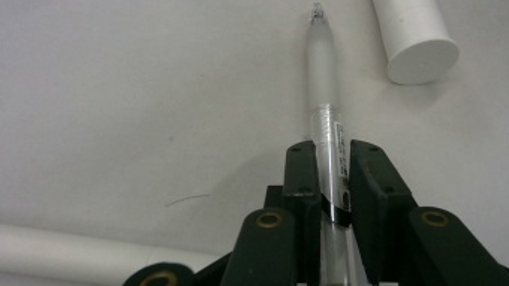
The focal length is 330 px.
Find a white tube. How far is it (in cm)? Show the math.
Location: (29, 252)
Edge pixels: (96, 284), (102, 241)
Size in pixels = sqrt((102 - 96)**2 + (284 - 241)**2) = 43 px
True size ~ 1.2 cm
Distance = focal length * true size / size in pixels = 330 * 1.2 / 43 = 9.2 cm
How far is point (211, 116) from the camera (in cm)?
12.6
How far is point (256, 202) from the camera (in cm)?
11.3
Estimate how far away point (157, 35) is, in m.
0.14
